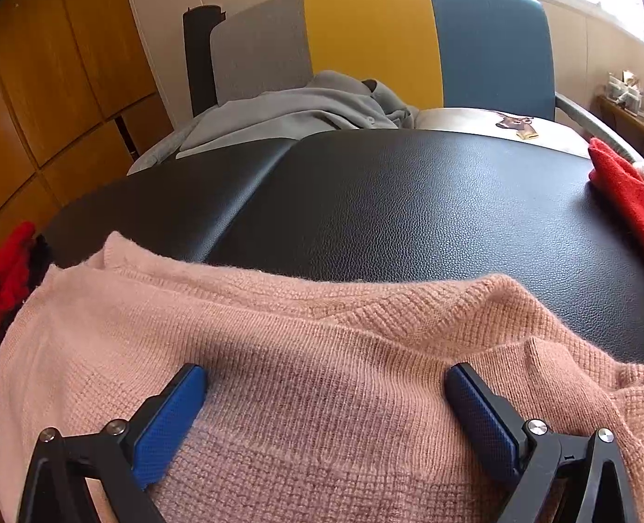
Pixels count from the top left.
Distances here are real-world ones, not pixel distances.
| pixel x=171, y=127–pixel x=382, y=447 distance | 161.4 centimeters. |
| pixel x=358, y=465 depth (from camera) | 8.1 centimeters. |
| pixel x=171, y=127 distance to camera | 124.8 centimeters. |
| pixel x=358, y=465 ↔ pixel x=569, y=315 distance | 14.5 centimeters. |
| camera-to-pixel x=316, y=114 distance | 62.4 centimeters. |
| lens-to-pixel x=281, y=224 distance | 23.2 centimeters. |
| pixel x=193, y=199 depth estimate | 30.8 centimeters. |
